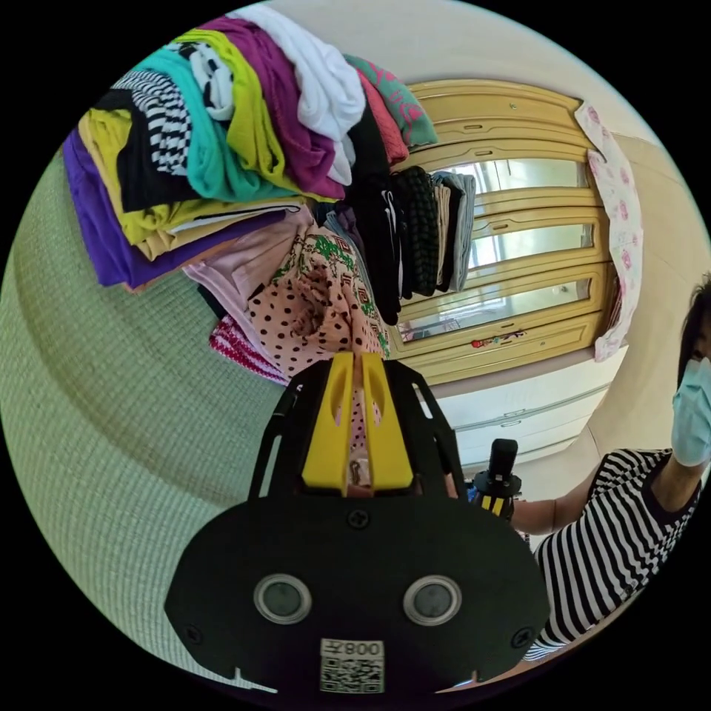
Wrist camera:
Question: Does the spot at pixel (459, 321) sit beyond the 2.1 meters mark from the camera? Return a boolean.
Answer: False

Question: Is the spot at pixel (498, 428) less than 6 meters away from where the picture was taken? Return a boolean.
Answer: True

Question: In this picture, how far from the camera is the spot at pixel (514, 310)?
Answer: ~1.46 meters.

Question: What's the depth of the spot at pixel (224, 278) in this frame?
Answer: ~0.31 meters.

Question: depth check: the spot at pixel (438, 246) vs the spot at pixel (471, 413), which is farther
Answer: The spot at pixel (471, 413).

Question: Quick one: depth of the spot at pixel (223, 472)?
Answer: ~0.28 meters.

